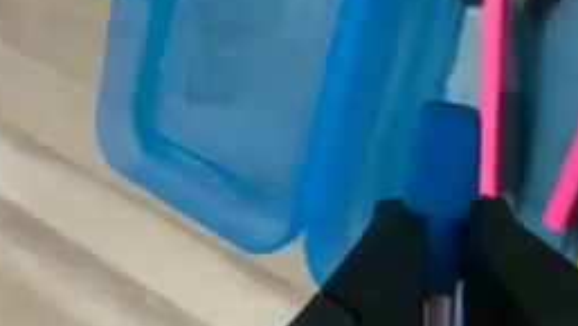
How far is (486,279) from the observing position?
80 millimetres

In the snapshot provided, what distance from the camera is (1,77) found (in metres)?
0.441

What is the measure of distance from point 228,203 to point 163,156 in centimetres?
4.7

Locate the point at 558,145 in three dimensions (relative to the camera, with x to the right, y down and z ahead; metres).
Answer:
(0.103, -0.007, 0.270)

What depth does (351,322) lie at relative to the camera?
69 mm

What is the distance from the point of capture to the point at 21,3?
1.375ft

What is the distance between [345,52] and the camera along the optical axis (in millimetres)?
279

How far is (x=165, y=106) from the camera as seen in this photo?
0.379m

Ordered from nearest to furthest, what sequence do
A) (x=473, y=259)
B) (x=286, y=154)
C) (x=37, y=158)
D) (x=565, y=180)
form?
(x=473, y=259) → (x=565, y=180) → (x=286, y=154) → (x=37, y=158)

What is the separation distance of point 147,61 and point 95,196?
0.091 m

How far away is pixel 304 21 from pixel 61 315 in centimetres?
24.6

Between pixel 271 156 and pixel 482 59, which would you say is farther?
pixel 271 156

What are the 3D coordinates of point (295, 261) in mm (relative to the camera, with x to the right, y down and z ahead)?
(4, 47, 357)

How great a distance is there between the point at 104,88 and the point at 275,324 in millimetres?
146

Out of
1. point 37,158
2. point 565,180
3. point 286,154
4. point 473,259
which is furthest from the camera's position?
point 37,158

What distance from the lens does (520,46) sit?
26.6 cm

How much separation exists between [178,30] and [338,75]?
0.114 metres

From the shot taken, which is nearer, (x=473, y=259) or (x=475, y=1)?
(x=473, y=259)

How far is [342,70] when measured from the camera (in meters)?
0.281

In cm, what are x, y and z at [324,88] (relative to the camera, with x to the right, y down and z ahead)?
(1.5, -3.0, 29.0)

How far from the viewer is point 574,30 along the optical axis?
0.258 m

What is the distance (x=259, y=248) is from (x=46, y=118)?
0.163m

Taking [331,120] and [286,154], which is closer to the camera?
[331,120]
